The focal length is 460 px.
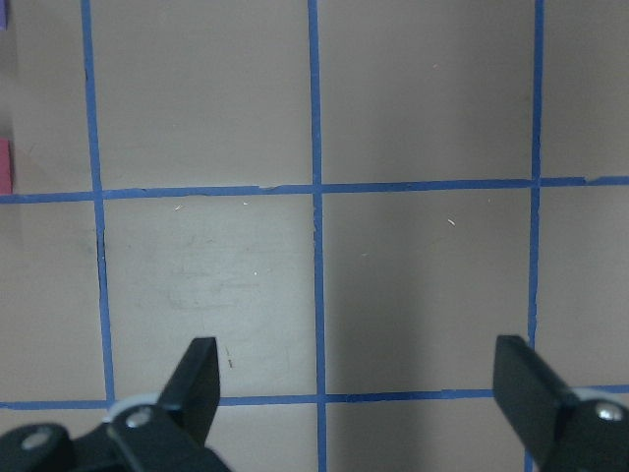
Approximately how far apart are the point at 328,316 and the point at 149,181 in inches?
9.69

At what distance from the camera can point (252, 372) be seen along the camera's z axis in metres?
0.522

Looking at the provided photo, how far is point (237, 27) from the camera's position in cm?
48.5

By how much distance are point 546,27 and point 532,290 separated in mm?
286

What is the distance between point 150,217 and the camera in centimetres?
50.4

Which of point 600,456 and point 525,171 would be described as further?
point 525,171

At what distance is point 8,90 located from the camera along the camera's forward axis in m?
0.489

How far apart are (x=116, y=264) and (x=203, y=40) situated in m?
0.260

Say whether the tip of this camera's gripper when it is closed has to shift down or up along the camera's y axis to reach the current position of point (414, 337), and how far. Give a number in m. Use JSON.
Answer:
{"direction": "down", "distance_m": 0.078}

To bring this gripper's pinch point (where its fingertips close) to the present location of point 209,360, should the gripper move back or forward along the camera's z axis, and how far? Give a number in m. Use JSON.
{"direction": "back", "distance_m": 0.026}

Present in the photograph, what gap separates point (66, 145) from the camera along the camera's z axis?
496mm

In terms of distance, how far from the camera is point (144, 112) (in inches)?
19.42

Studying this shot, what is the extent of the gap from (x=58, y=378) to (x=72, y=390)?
21 millimetres

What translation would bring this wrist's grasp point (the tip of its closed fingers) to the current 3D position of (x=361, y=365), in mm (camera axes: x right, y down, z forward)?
(33, 110, 363)

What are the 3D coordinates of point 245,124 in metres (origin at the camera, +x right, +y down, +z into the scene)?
(-0.083, -0.119, 0.495)

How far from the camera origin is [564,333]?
52.2 cm

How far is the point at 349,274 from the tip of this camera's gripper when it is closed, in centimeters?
35.4

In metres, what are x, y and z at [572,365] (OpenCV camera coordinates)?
(0.287, 0.150, 0.525)

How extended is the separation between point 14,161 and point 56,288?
0.145 meters

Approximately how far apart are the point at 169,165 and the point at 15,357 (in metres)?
0.282

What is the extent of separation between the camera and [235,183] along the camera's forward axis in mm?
502

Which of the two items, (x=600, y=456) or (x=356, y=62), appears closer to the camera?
(x=600, y=456)

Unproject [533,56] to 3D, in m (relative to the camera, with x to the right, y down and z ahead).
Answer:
(0.226, -0.191, 0.491)

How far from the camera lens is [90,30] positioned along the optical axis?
0.484 metres
